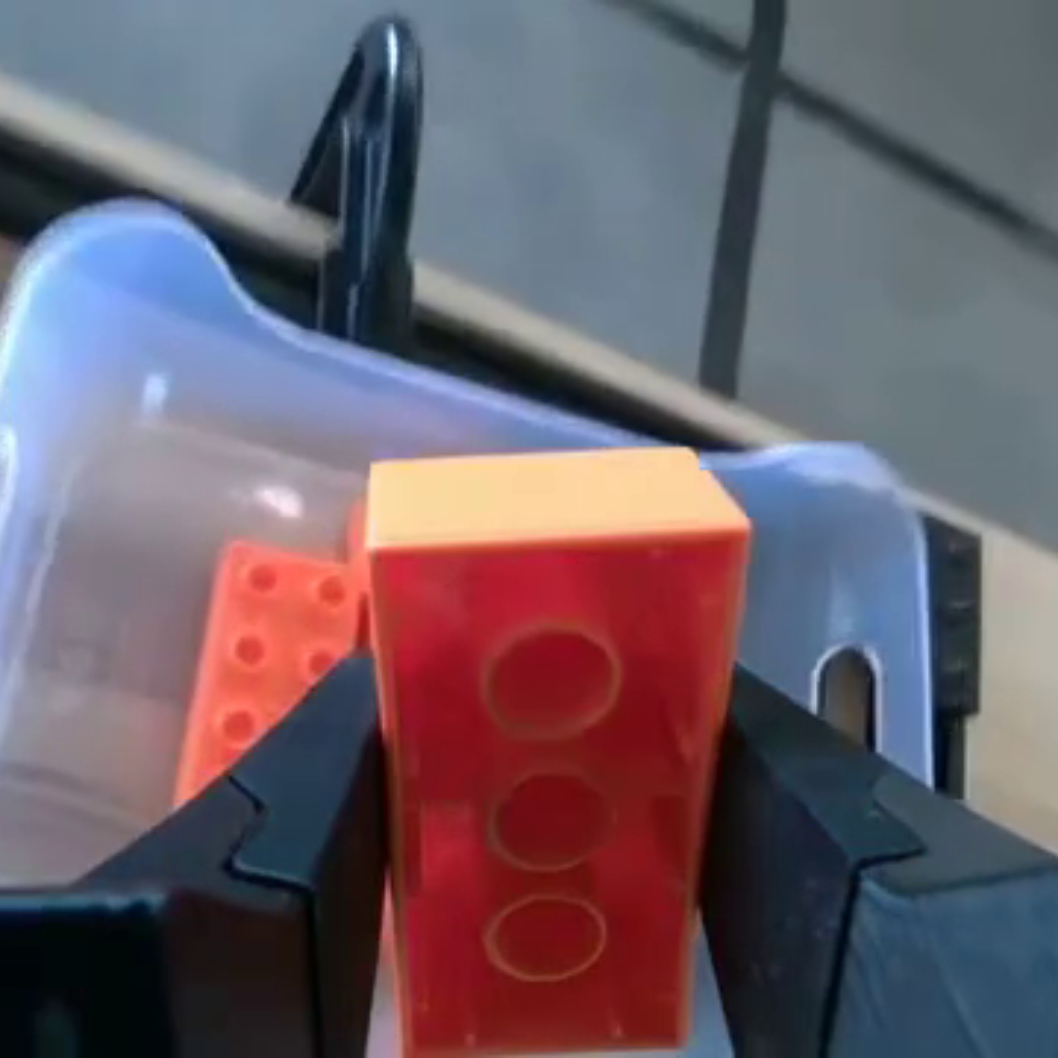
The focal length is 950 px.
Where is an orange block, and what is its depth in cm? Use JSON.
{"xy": [551, 559], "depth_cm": 7.5}
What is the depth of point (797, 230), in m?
1.710
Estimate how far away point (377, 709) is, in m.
0.088
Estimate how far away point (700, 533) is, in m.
0.074
